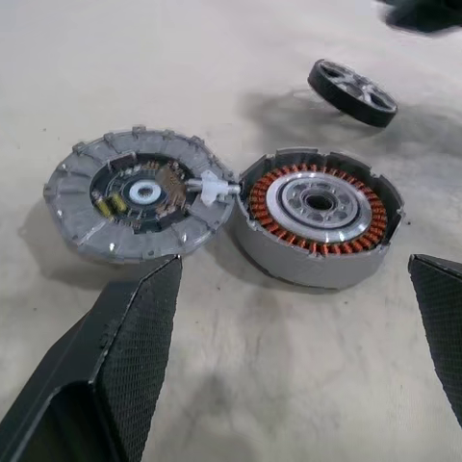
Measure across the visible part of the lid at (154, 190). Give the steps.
Real size ≈ 8.5 cm
Edges: (50, 210), (232, 176)
Apparent size = sqrt((232 - 50)^2 + (210 - 176)^2) = 185 px
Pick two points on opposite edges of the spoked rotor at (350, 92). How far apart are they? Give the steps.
Real size ≈ 7.4 cm
Edges: (311, 69), (392, 117)
Apparent size = sqrt((392 - 311)^2 + (117 - 69)^2) = 94 px
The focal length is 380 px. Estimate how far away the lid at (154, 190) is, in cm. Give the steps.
Distance = focal length * real size / apparent size = 380 * 8.5 / 185 = 17.5 cm
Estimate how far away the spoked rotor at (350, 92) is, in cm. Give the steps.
Distance = focal length * real size / apparent size = 380 * 7.4 / 94 = 29.9 cm
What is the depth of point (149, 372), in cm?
8.0
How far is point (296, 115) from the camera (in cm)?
30.9
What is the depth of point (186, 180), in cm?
19.3
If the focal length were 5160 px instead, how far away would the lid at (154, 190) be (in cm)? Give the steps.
Distance = focal length * real size / apparent size = 5160 * 8.5 / 185 = 237.1 cm
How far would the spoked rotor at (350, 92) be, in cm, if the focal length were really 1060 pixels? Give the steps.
Distance = focal length * real size / apparent size = 1060 * 7.4 / 94 = 83.4 cm
